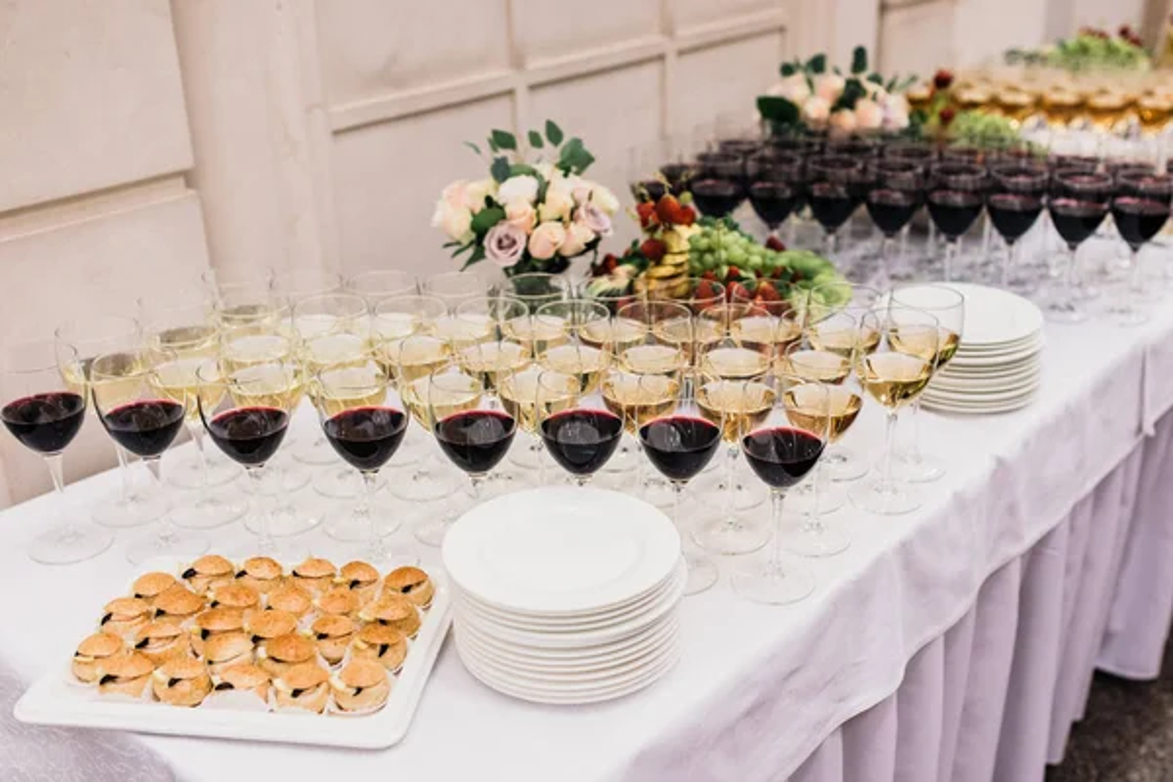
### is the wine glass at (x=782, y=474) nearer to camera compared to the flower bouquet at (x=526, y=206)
Yes

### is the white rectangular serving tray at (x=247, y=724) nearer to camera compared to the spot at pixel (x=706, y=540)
Yes

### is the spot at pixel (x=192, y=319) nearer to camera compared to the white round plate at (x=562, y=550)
No

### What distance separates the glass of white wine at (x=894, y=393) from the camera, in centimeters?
Approximately 155.7 cm.

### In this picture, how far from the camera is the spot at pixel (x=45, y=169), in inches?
It's about 69.0 in away.

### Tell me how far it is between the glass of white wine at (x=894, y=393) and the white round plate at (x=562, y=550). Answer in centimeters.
Roughly 36.1 cm in a straight line.

